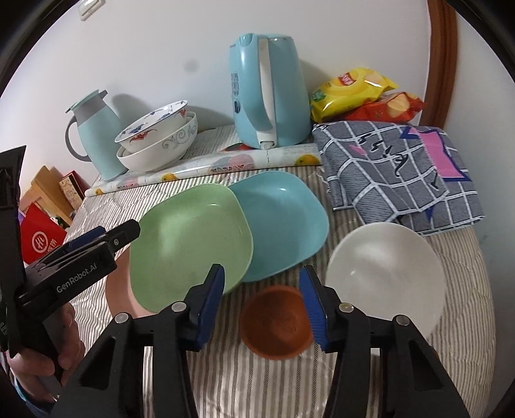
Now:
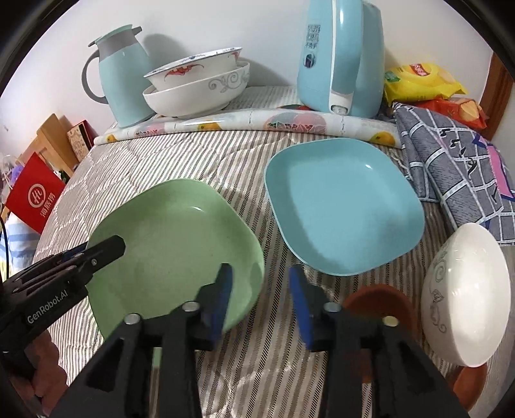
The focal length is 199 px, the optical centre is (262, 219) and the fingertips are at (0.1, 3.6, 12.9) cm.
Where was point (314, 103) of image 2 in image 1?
[248, 141]
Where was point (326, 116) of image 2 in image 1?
[253, 154]
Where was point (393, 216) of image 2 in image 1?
[304, 228]
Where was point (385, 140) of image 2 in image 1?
[309, 161]
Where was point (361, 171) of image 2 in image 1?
[280, 195]
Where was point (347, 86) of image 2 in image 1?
[264, 125]
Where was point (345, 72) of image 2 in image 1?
[257, 115]
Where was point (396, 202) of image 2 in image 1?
[307, 215]
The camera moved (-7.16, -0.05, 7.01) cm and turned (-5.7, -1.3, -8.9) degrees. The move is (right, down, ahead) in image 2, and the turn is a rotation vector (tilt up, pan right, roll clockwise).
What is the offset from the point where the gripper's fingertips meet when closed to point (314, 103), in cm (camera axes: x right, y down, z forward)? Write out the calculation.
In image 1: (248, 141)
Lens distortion: too large to triangulate
Estimated depth ≈ 25.4 cm
Right of the camera ≈ 7.9 cm
Down from the camera ≈ -17.5 cm
From the fingertips = (right, down, depth) − fingertips = (7.9, -17.5, 25.4) − (0.1, 3.6, 12.9) = (7.8, -21.1, 12.5) cm
Between the fingers? no
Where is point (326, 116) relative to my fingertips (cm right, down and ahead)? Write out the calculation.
In image 1: (253, 154)
Lens distortion: too large to triangulate
Estimated depth ≈ 22.3 cm
Right of the camera ≈ 8.3 cm
Down from the camera ≈ -13.5 cm
From the fingertips = (right, down, depth) − fingertips = (8.3, -13.5, 22.3) − (0.1, 3.6, 12.9) = (8.2, -17.1, 9.4) cm
Between the fingers? no
